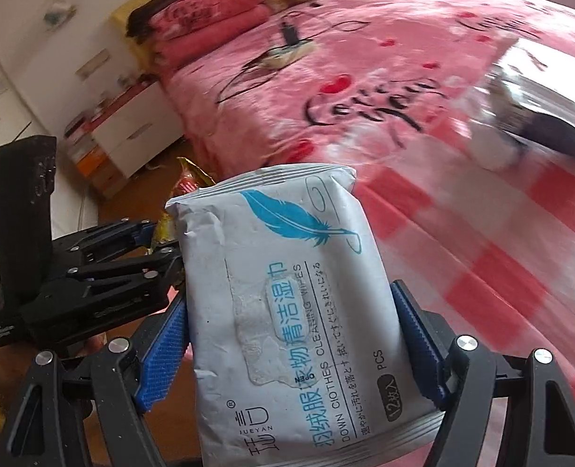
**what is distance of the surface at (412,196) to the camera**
21.0 centimetres

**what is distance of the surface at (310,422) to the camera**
7.9 centimetres

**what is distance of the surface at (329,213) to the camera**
11.2 centimetres

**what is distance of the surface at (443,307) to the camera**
15.7 centimetres

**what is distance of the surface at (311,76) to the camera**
63.7 centimetres

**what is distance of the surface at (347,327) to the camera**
9.3 centimetres

